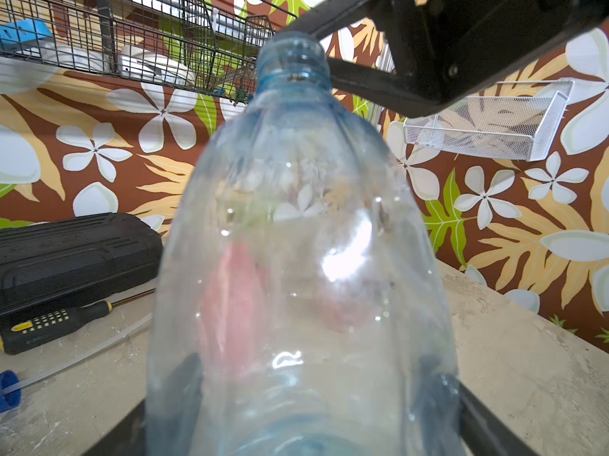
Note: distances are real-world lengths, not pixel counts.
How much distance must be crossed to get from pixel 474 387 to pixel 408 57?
1.332 feet

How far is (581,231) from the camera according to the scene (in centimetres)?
50.6

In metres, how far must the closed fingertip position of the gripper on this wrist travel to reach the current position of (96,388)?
0.295

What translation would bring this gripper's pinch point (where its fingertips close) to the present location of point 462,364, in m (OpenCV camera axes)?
(0.233, 0.142, 0.281)

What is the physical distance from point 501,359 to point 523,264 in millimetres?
301

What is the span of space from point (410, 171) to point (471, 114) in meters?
0.203

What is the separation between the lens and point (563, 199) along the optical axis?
1.703 feet

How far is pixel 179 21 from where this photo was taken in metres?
0.426

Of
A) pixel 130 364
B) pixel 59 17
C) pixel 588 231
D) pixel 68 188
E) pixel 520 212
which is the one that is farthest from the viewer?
pixel 520 212

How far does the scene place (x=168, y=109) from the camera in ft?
1.599

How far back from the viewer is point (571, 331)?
54.4 centimetres

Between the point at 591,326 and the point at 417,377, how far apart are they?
72.6cm

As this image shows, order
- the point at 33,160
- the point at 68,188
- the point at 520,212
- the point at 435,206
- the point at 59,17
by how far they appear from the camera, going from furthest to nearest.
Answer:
1. the point at 435,206
2. the point at 520,212
3. the point at 68,188
4. the point at 33,160
5. the point at 59,17

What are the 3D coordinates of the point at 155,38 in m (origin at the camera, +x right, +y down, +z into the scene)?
(-0.247, -0.296, 0.428)

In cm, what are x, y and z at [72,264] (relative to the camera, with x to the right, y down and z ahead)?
(-28.8, 4.3, 32.5)

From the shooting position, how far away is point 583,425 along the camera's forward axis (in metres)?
0.324

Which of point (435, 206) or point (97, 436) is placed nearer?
point (97, 436)

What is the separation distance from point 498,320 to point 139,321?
61.9cm

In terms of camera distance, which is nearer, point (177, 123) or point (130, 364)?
point (130, 364)

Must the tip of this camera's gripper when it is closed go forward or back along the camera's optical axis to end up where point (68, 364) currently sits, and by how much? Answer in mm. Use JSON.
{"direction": "forward", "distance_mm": 188}

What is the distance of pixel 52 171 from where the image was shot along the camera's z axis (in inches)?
16.63

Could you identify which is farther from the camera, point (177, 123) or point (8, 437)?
point (177, 123)

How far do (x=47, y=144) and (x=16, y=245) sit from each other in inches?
6.58

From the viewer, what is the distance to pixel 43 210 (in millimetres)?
435

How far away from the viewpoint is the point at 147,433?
65 millimetres

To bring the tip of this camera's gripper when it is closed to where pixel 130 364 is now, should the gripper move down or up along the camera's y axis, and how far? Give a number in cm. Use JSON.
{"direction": "down", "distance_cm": 9.5}

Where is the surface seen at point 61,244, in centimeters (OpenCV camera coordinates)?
(-32.4, 2.0, 34.8)
